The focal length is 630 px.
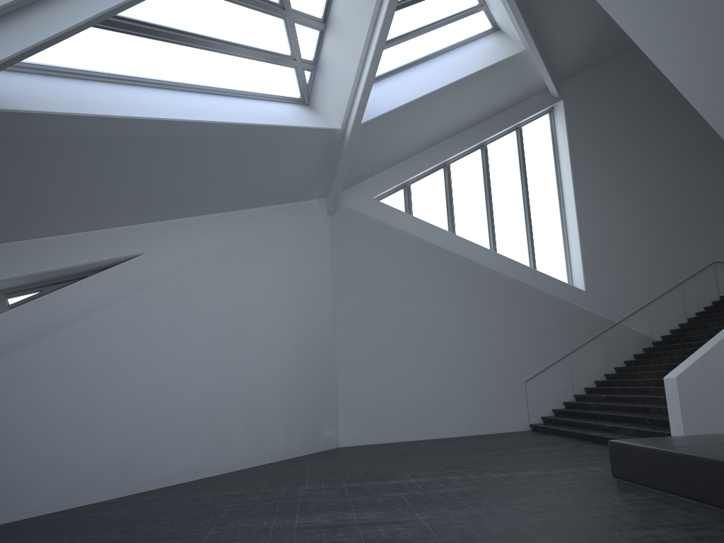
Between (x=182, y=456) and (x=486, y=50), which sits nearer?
(x=182, y=456)

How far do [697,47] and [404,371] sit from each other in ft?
30.2

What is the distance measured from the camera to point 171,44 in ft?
32.3

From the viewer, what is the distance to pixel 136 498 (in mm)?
8712

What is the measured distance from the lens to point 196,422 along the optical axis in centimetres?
1049

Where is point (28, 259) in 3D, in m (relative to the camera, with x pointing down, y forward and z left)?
(-0.16, 8.39, 4.46)

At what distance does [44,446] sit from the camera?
7.99 metres

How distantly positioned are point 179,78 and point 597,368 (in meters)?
13.4

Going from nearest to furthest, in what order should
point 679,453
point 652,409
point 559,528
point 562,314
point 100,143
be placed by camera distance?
point 559,528, point 679,453, point 100,143, point 652,409, point 562,314

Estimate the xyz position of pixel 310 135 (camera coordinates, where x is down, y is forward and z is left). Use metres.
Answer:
(-2.80, 12.91, 1.06)

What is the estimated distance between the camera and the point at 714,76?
10725 millimetres

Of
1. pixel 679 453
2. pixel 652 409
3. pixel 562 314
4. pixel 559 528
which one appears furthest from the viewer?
pixel 562 314

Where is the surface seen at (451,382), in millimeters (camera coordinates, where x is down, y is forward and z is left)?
(2802, 15877, -2265)

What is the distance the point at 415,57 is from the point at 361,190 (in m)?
3.53

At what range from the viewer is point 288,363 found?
43.1 ft

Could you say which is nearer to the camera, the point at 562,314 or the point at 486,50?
the point at 486,50

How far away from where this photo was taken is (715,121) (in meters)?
11.9

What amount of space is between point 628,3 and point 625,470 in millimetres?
7692

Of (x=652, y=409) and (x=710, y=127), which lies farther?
(x=710, y=127)

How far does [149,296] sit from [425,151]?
9.37 metres

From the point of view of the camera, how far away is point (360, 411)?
14.9 m

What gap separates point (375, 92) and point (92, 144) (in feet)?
26.6

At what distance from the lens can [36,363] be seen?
26.3 feet
